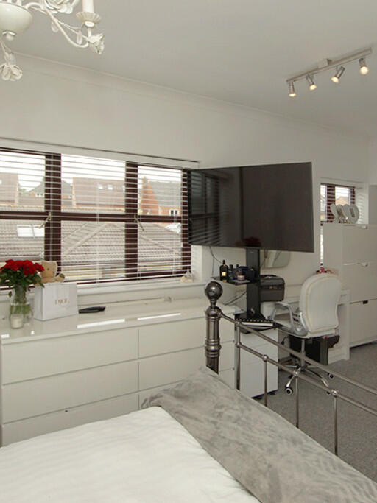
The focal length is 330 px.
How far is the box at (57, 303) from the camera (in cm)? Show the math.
Endpoints: (32, 301), (77, 301)
Actual size ≈ 33.3 cm
Size in the image = 77 − 32 = 45 px
Distance = focal length × actual size / size in the image = 330 × 33.3 / 45 = 244.2 cm
